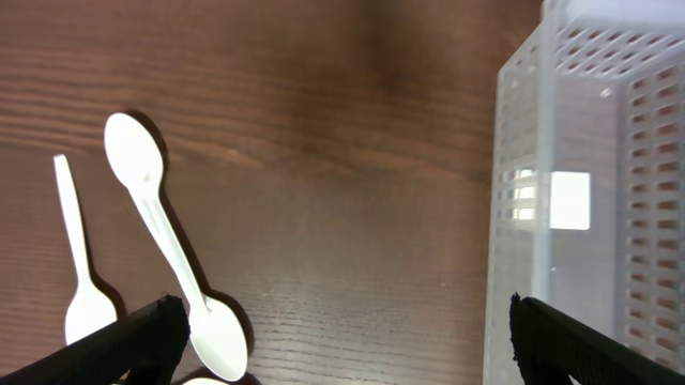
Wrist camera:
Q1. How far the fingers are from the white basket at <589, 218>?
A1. 269 mm

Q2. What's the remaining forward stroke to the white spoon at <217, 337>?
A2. 115 mm

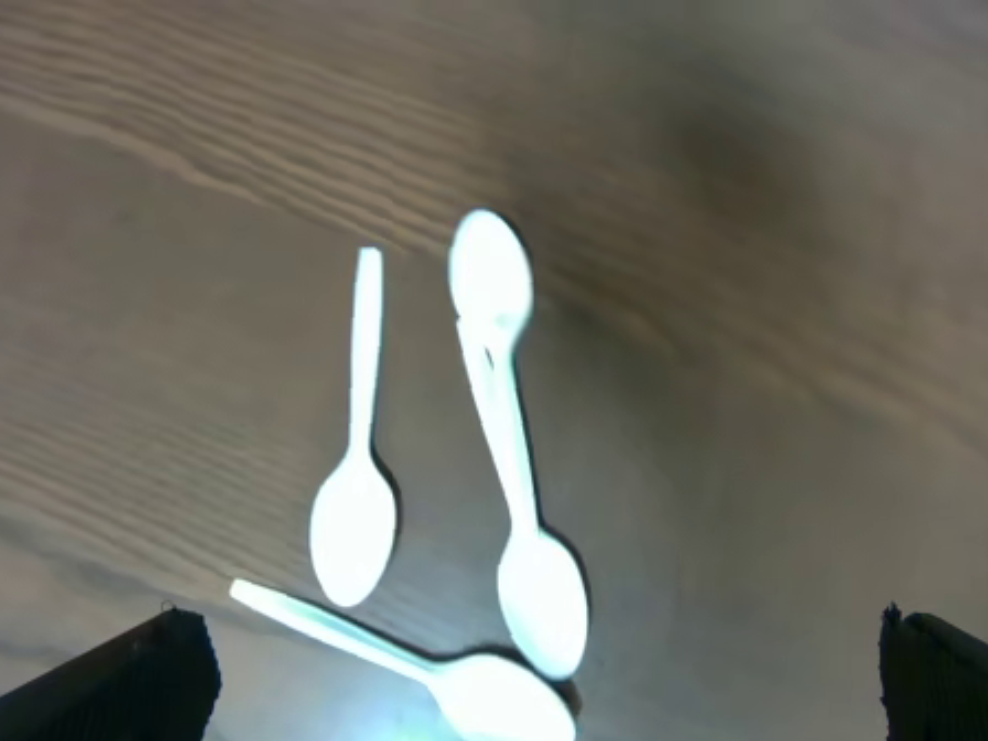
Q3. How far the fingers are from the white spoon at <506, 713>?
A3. 248 mm

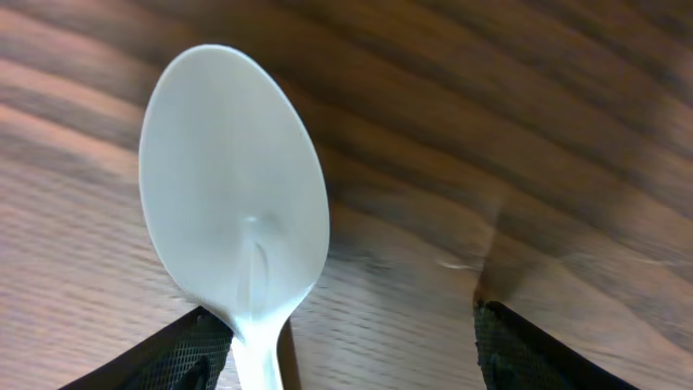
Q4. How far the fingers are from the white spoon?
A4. 45 mm

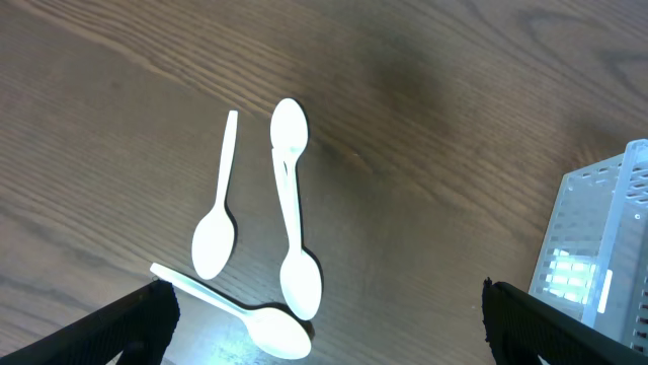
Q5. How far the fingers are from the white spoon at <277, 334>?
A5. 242 mm

